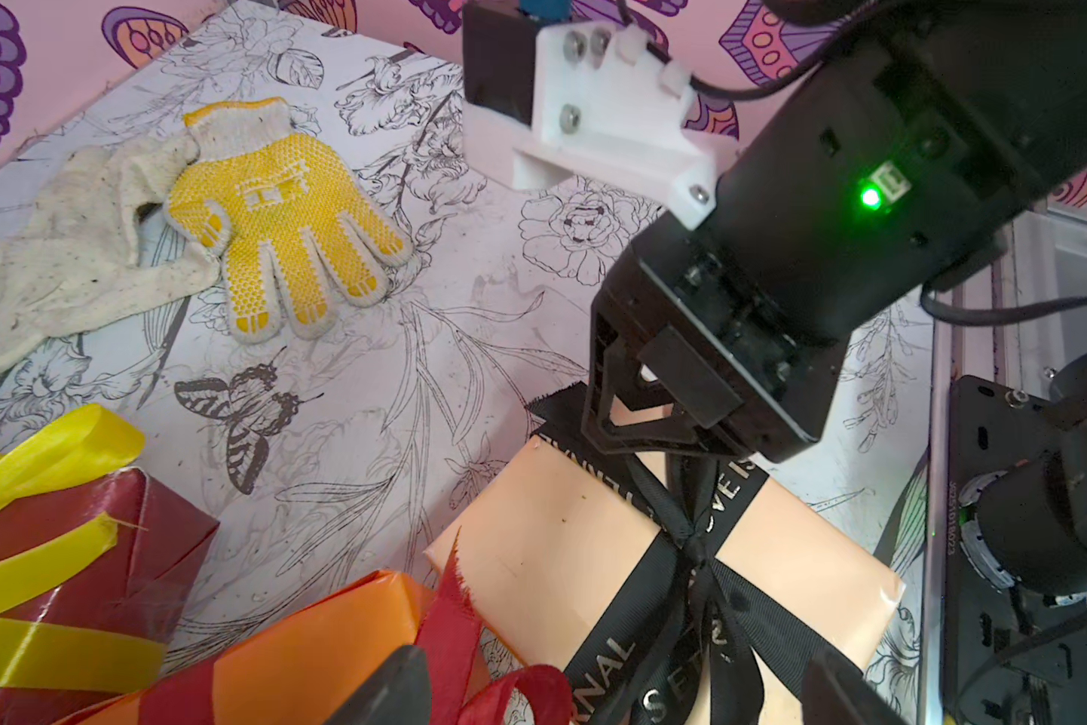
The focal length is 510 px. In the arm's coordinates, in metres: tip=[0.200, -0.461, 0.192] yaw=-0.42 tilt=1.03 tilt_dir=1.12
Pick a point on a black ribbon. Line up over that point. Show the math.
Black ribbon: at (685, 609)
Spot straight below the gripper: (600, 701)
Error right in the image ≈ 0.033 m
Error up in the image ≈ 0.030 m
Image right, in the arm's axes = (cos(yaw), sin(yaw)) = (cos(-0.42), sin(-0.42)) = (0.913, -0.408)
Image up, in the arm's axes = (-sin(yaw), cos(yaw)) = (0.408, 0.913)
Move = error right × image right + error up × image up = 0.033 × (0.913, -0.408) + 0.030 × (0.408, 0.913) = (0.042, 0.014) m
Target = tip + move = (0.200, -0.461) + (0.042, 0.014) = (0.242, -0.447) m
Distance to move = √(0.042² + 0.014²) = 0.044 m
Lined up already (within 0.02 m)? 0.044 ≥ 0.02, so no
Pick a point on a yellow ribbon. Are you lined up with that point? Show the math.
Yellow ribbon: at (87, 659)
Spot straight below the gripper: (600, 701)
Error right in the image ≈ -0.198 m
Error up in the image ≈ 0.012 m
Image right, in the arm's axes = (cos(yaw), sin(yaw)) = (cos(-0.42), sin(-0.42)) = (0.913, -0.408)
Image up, in the arm's axes = (-sin(yaw), cos(yaw)) = (0.408, 0.913)
Move = error right × image right + error up × image up = -0.198 × (0.913, -0.408) + 0.012 × (0.408, 0.913) = (-0.176, 0.092) m
Target = tip + move = (0.200, -0.461) + (-0.176, 0.092) = (0.024, -0.369) m
Distance to move = √((-0.176)² + 0.092²) = 0.199 m
Lined up (within 0.02 m)? 0.199 ≥ 0.02, so no
